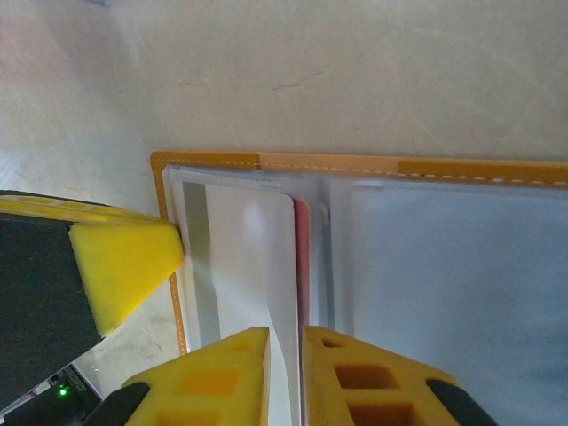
Quick sanity check: the red card at (303, 257) more than 0.05 metres out from the camera?
Yes

From this vantage point, how far off is the spot at (450, 43)? (in meters) A rough figure will do. Digits only.
0.07

Looking at this photo, is the spot at (444, 35) farther from the camera than the grey-white credit card at (240, 266)?
No

